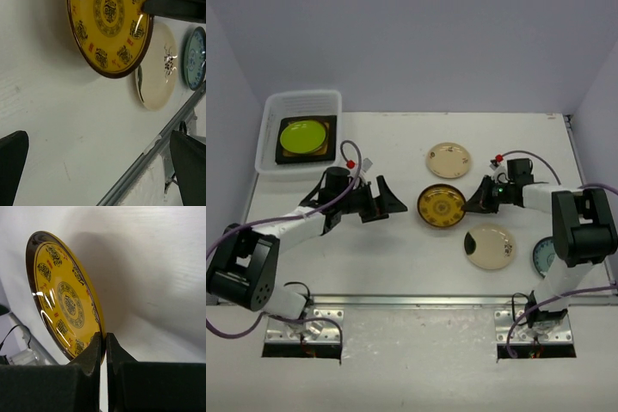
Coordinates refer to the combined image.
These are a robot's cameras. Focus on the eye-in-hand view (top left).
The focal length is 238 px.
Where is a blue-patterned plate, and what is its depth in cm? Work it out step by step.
Location: (195, 58)
Opposite edges: (195, 28), (195, 89)
Apparent size = 89 - 28 = 61 px
True size ~ 14.8 cm
Depth = focal length * true size / apparent size = 238 * 14.8 / 61 = 57.7 cm
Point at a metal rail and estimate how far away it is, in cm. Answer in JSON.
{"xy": [142, 168], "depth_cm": 45.0}
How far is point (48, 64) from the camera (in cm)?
24.7
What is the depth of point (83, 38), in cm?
23.9
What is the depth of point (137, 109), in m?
0.403
